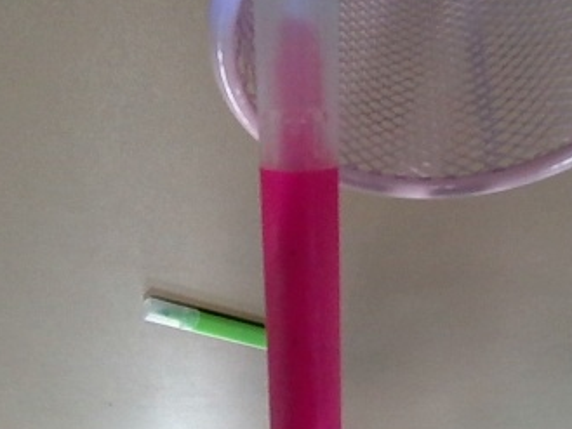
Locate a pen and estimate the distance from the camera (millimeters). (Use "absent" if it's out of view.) x=303, y=353, 127 mm
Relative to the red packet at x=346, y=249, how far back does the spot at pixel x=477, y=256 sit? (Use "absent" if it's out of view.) absent
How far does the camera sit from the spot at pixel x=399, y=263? 384 mm
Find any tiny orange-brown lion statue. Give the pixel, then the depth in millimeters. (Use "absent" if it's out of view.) absent
